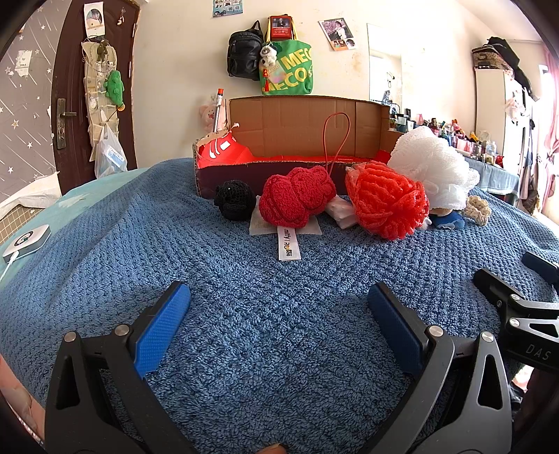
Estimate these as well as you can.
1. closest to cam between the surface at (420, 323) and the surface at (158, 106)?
The surface at (420, 323)
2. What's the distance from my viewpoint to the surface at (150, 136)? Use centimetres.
128.4 cm
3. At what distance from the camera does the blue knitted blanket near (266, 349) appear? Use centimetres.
7.8 cm
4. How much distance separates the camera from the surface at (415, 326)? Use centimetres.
6.3 cm
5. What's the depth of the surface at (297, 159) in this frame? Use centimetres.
43.9 cm
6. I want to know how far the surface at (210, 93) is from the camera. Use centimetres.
119.7 cm
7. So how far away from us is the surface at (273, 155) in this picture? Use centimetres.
46.3 cm
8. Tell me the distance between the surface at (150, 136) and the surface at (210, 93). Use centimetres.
54.2 cm
